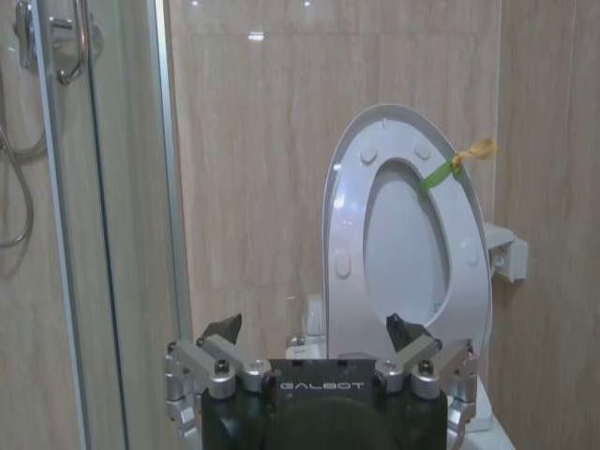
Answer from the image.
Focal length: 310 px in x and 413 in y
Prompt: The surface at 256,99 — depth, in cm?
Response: Its depth is about 96.3 centimeters.

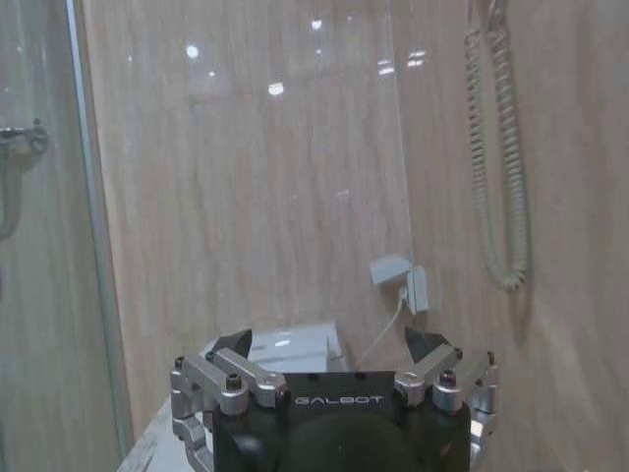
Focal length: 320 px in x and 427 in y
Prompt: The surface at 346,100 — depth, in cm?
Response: Its depth is about 93.0 centimeters.

